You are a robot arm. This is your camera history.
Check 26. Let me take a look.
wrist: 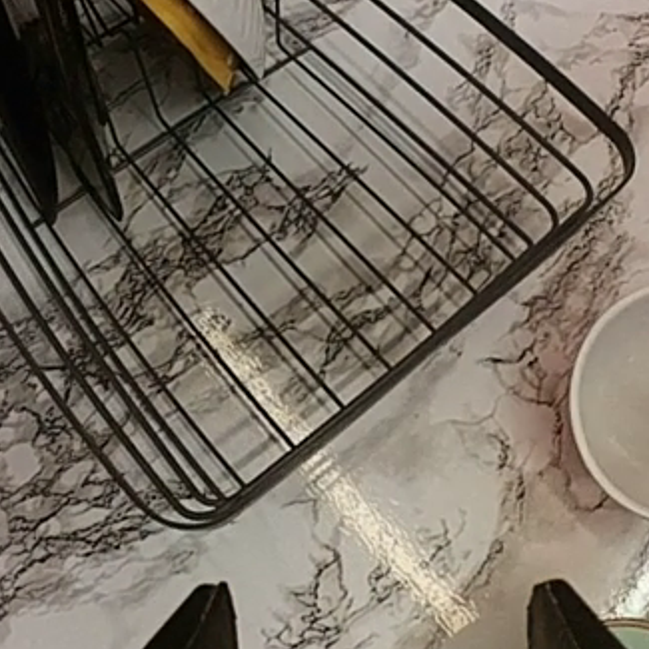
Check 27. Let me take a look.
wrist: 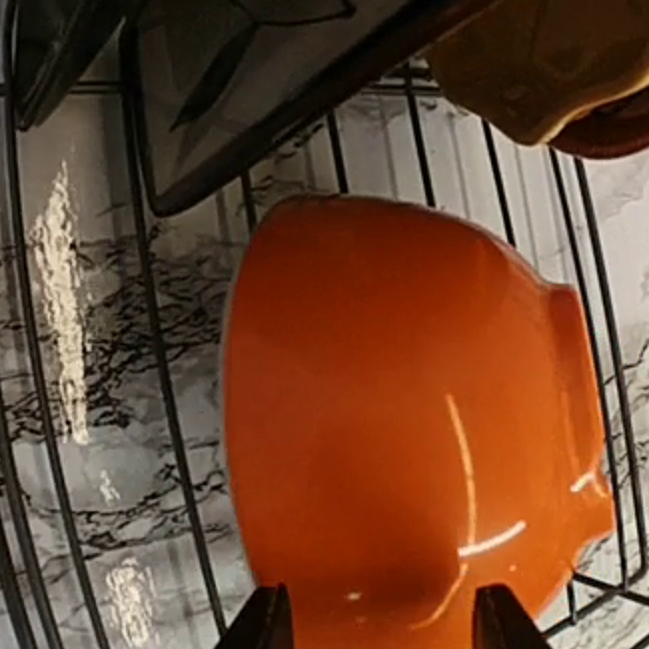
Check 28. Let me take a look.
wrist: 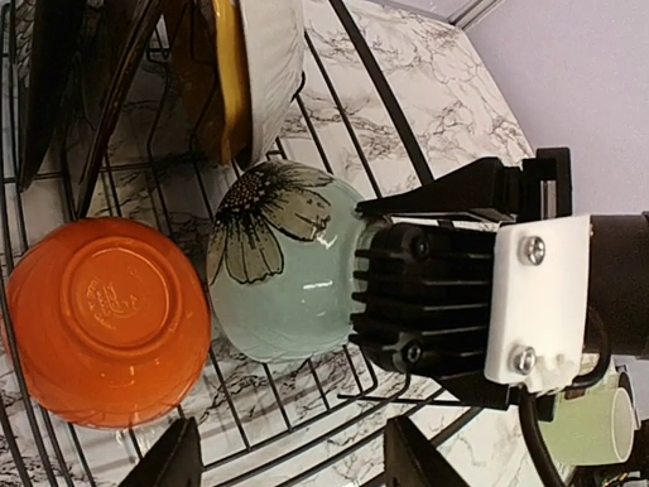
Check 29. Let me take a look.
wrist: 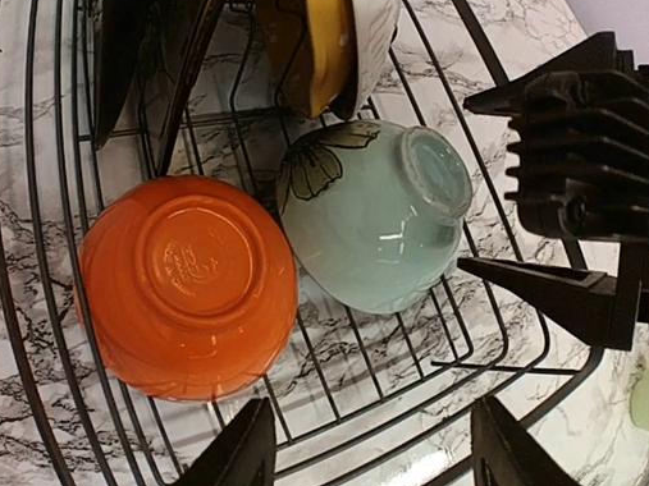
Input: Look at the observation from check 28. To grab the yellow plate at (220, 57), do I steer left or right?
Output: That's left.
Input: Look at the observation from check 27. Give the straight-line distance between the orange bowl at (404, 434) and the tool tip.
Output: About 29 mm straight-line.
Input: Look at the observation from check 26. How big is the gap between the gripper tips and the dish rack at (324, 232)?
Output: Close to 296 mm.
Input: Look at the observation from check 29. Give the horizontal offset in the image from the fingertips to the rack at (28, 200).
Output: Approximately 193 mm to the left.
